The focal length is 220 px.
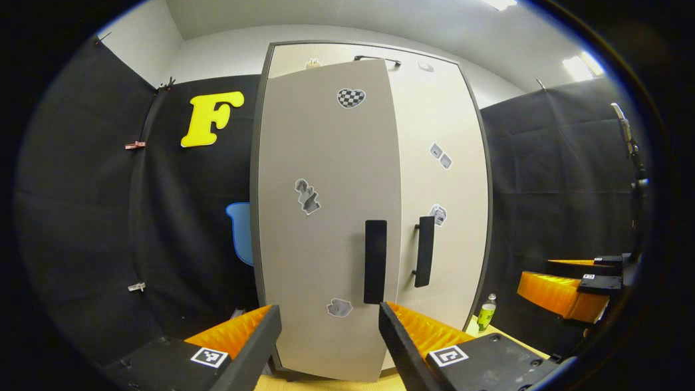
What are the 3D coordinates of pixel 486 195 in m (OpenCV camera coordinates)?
(0.308, -0.006, 0.398)

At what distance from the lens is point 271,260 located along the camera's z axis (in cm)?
33.0

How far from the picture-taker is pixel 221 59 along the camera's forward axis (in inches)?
31.69

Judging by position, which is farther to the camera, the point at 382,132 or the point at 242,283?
the point at 242,283

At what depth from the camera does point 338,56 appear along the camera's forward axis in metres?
0.445

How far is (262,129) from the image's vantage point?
13.84 inches

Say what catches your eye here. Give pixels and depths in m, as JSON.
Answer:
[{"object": "tall pale shoe cabinet", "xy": [277, 54], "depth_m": 0.421}, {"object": "dark handle", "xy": [375, 260], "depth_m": 0.259}]

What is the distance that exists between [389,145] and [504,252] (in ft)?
3.247

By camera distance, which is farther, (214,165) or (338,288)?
(214,165)

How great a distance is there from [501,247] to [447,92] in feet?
2.872

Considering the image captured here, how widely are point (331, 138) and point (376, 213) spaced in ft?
0.454

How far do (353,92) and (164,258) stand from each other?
1007mm

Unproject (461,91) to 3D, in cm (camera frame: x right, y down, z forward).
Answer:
(29.1, -29.8, 41.6)

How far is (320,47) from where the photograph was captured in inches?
17.54

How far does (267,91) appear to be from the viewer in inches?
14.18

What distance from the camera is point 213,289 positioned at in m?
0.734

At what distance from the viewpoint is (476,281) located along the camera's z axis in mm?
385

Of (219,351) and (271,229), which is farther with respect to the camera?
(271,229)
